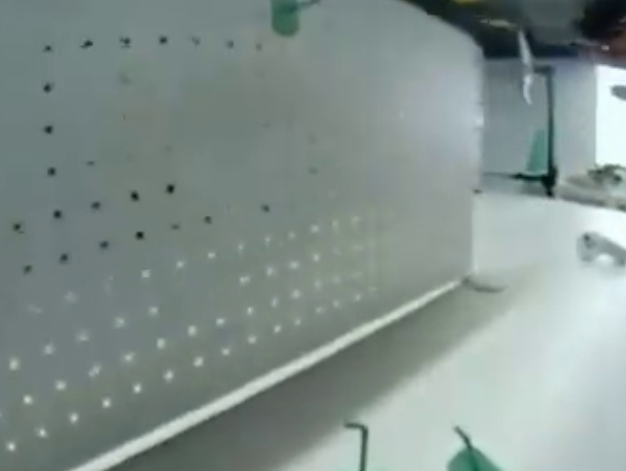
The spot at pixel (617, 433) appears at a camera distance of 9 in.
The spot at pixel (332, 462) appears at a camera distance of 9 in.
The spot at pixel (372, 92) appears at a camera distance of 15 in.
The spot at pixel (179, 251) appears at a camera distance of 10 in.
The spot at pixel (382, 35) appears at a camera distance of 15 in.
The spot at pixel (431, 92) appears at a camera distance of 18 in.
